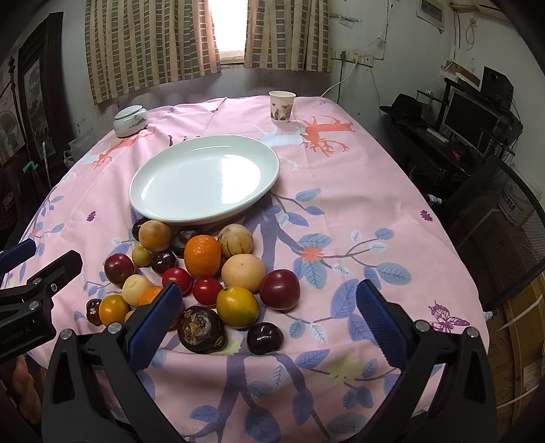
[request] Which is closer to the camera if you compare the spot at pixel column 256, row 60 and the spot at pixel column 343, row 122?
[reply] The spot at pixel column 343, row 122.
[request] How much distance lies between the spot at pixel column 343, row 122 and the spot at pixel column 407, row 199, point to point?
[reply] 32.7 centimeters.
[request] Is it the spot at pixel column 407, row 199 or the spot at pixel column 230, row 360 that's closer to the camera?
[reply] The spot at pixel column 230, row 360.
